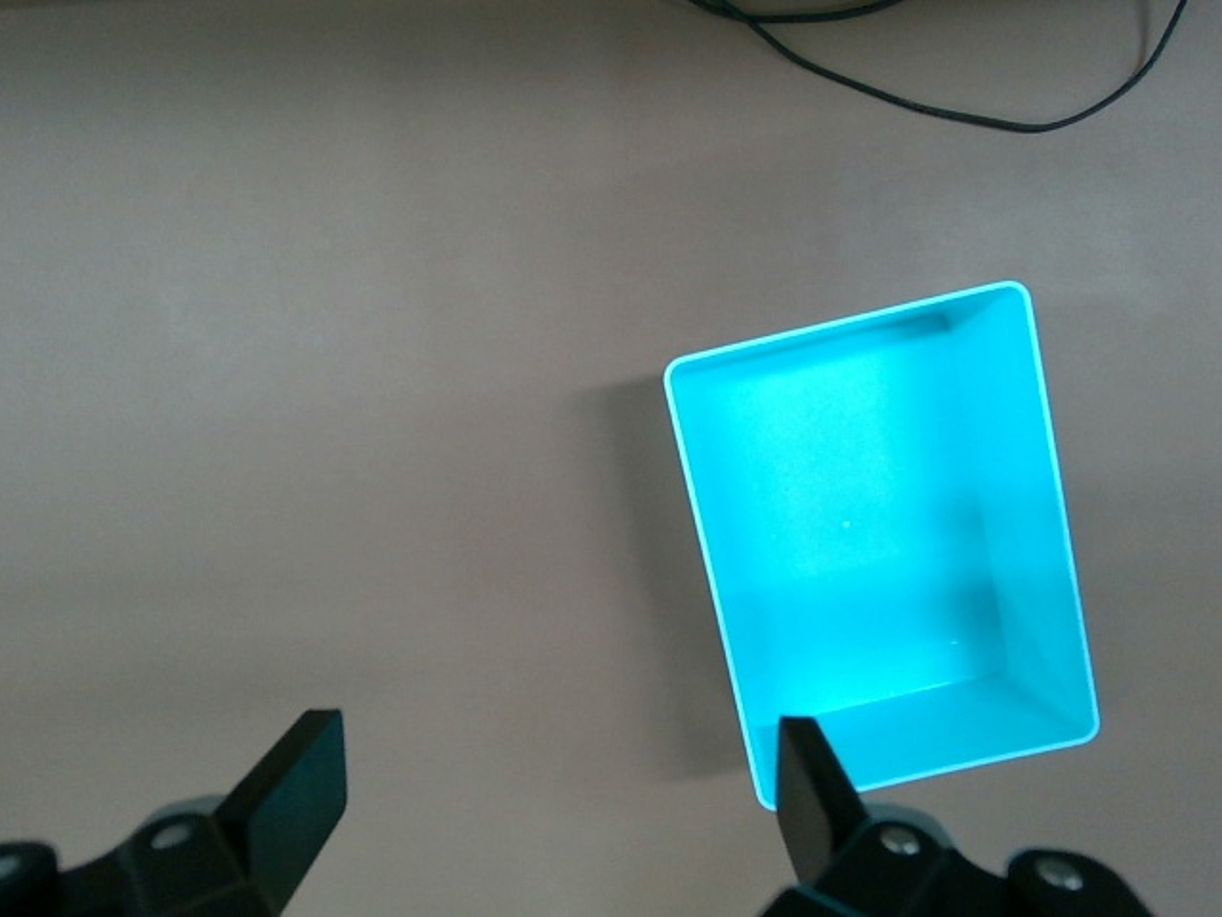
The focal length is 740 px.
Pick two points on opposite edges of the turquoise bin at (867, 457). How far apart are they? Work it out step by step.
True size ~ 25.4 cm
Opposite edges: (710, 585), (1064, 507)
Size in the image = sqrt((1064 - 710)**2 + (585 - 507)**2) = 362 px
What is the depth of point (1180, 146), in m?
0.554
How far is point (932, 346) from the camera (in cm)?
56.9
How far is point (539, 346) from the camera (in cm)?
57.1
